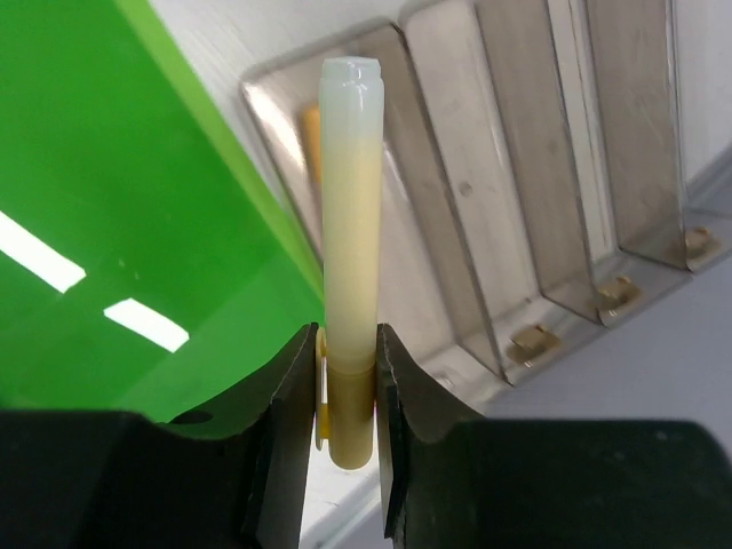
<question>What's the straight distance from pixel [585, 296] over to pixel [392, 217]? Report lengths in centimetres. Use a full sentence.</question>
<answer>The real-world distance between pixel [585, 296] and pixel [392, 217] is approximately 16 cm.</answer>
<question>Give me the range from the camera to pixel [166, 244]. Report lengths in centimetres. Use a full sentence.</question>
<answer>The range from the camera to pixel [166, 244] is 25 cm.</answer>
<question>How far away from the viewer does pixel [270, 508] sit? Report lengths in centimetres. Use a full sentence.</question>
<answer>The range from the camera to pixel [270, 508] is 7 cm.</answer>
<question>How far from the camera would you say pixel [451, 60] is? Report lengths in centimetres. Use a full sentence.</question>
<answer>The estimated depth of pixel [451, 60] from the camera is 27 cm.</answer>
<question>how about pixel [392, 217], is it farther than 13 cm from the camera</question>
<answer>Yes.</answer>
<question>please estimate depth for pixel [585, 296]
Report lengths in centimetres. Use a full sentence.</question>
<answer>The camera is separated from pixel [585, 296] by 33 cm.</answer>
